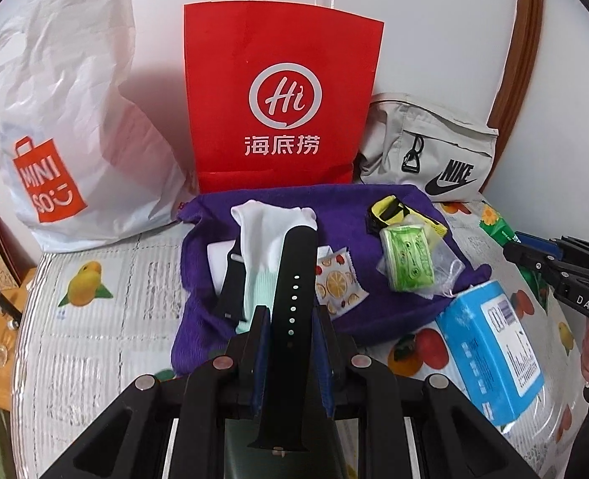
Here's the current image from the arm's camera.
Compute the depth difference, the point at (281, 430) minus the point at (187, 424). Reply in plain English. Compared with the point at (187, 424), the point at (281, 430) is farther from the lens by 5 cm.
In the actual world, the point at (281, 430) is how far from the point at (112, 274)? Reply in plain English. distance from the point at (281, 430) to the point at (112, 274) is roughly 26 cm
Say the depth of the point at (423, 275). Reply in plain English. Seen from the camera, the point at (423, 275) lies at a depth of 26 cm.
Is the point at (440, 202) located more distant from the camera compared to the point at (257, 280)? Yes.
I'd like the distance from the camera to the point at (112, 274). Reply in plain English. The point at (112, 274) is at a depth of 25 cm.
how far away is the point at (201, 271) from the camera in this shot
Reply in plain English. From where the picture was taken, the point at (201, 271) is about 23 cm away.
